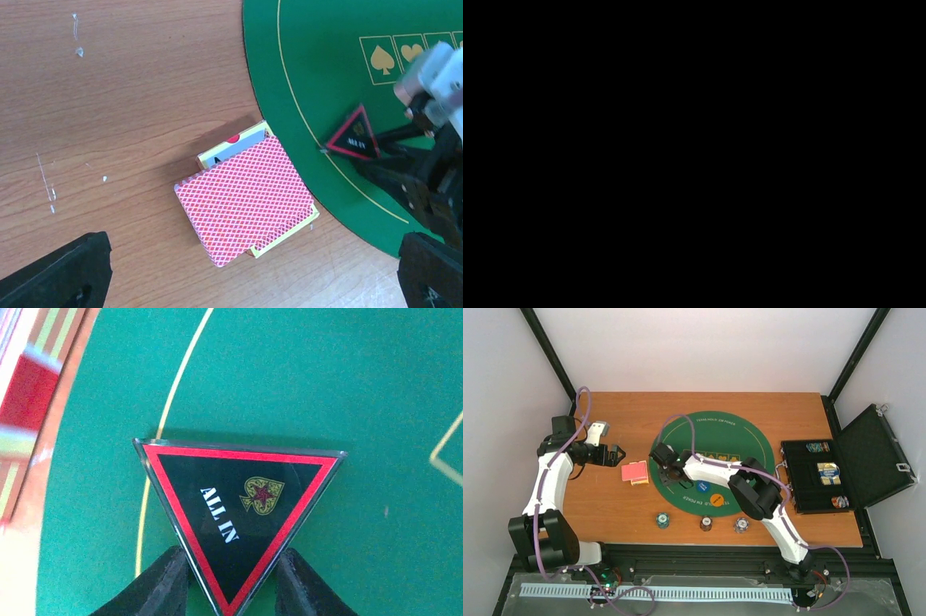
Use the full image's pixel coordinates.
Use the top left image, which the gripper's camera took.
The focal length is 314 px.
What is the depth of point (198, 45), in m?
0.28
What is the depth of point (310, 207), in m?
0.26
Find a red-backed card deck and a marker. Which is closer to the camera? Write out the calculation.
Red-backed card deck: at (243, 206), depth ≈ 23.2 cm
Marker: at (353, 134), depth ≈ 29.7 cm
Depths: 23.2 < 29.7
Closer to the camera: red-backed card deck
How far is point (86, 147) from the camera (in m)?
0.24
